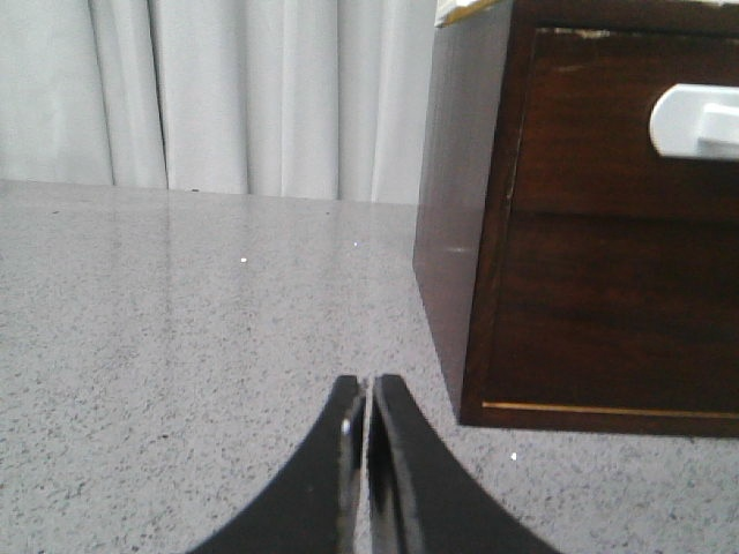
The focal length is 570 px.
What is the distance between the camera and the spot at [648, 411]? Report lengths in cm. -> 30.0 centimetres.
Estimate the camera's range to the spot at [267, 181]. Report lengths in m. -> 0.766 metres.
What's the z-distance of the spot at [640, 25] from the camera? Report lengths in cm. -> 24.3 centimetres.
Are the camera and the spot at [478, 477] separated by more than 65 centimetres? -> No.
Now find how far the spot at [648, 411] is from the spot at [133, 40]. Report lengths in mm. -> 672 millimetres.
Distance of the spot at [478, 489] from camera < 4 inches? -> Yes.
